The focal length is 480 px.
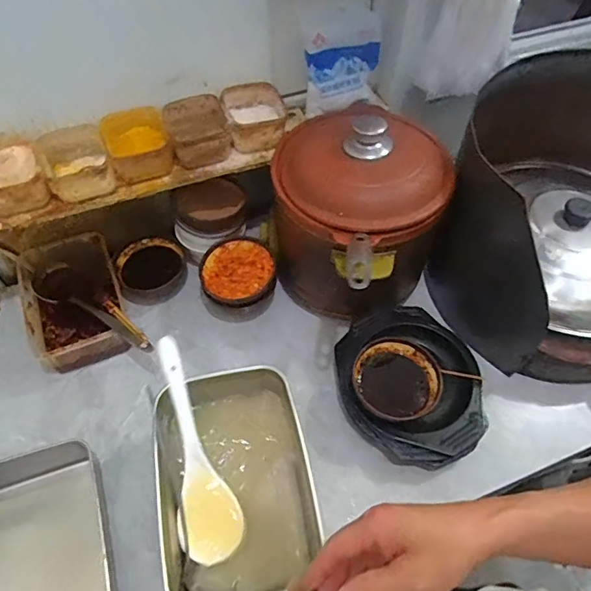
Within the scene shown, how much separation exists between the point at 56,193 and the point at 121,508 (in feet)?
1.349

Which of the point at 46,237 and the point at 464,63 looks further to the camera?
the point at 46,237

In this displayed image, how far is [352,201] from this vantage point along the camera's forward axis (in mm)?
562

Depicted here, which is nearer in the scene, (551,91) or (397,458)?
(397,458)

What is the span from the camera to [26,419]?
26.46 inches

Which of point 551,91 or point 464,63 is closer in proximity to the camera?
point 464,63

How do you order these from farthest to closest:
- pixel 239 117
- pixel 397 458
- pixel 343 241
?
pixel 239 117
pixel 397 458
pixel 343 241

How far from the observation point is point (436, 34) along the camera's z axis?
615 millimetres

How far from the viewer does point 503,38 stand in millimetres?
617

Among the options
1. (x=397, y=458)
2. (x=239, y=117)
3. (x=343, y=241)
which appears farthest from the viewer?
(x=239, y=117)

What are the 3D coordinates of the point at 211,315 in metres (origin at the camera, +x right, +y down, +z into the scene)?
(-0.135, 0.032, 0.768)

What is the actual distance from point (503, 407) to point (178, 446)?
44.7cm

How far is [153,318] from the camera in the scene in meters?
0.755

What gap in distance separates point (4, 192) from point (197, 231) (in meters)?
0.262

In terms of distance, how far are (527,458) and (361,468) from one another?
0.220 m

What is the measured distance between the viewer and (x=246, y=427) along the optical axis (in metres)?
0.634

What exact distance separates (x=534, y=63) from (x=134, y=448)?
0.777 m

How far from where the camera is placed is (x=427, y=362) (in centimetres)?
64.5

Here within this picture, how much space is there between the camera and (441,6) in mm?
587

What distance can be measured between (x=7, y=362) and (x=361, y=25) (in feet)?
2.302

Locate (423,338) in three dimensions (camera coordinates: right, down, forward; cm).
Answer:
(18.5, 6.3, 69.4)

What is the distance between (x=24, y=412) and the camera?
0.678 metres

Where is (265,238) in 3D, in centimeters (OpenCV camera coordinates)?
(-4.7, -9.0, 74.7)
